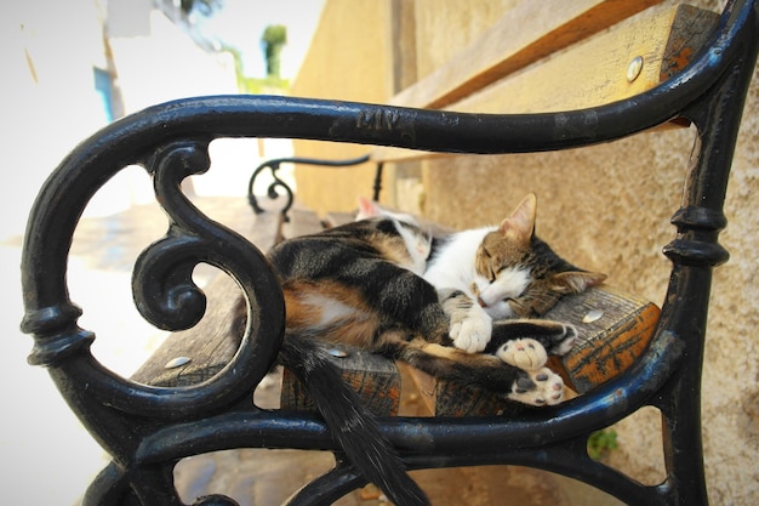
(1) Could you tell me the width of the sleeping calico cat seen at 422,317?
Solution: 27.0cm
